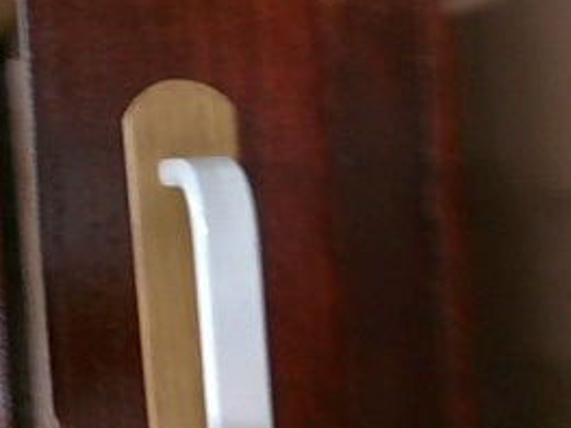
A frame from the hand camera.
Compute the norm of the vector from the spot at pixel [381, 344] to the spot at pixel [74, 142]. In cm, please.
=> 20.4 centimetres
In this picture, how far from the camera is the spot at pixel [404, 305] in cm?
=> 37.6 centimetres
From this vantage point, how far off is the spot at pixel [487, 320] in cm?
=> 35.1 centimetres
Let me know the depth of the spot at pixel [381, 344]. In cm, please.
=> 37.4 centimetres
